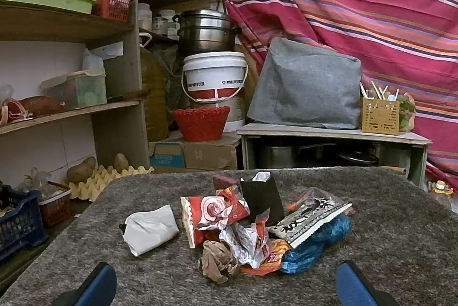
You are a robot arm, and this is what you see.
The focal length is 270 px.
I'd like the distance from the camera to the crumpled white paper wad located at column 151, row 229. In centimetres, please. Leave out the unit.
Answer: 38.0
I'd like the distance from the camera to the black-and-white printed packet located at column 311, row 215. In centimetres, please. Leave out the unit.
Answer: 31.9
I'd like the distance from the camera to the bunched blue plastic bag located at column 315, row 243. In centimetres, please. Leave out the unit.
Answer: 32.0
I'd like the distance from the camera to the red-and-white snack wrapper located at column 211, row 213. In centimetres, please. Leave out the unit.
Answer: 35.8
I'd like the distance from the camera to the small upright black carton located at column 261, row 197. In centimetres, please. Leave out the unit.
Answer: 37.9
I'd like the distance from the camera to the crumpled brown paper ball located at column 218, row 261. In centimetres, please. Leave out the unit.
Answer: 28.5
